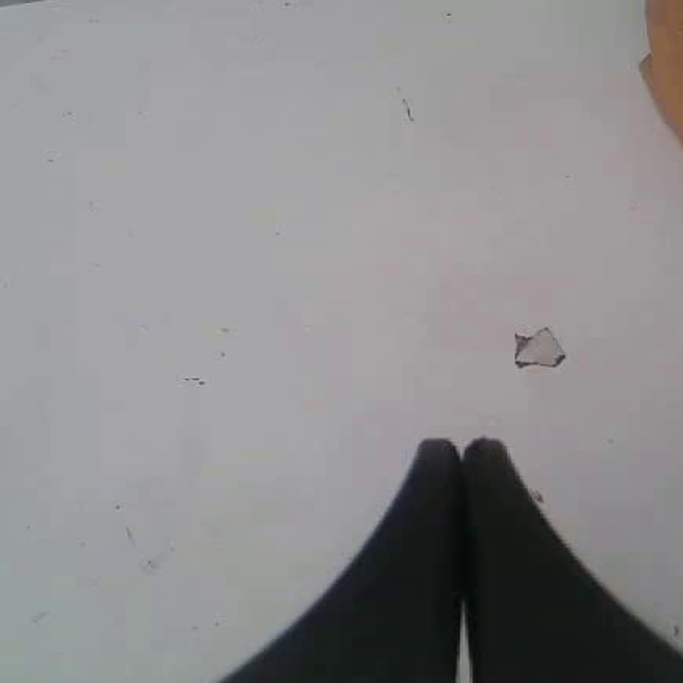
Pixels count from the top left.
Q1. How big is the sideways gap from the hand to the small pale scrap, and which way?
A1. right: 3 centimeters

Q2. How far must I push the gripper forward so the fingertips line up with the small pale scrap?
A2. ~18 centimeters

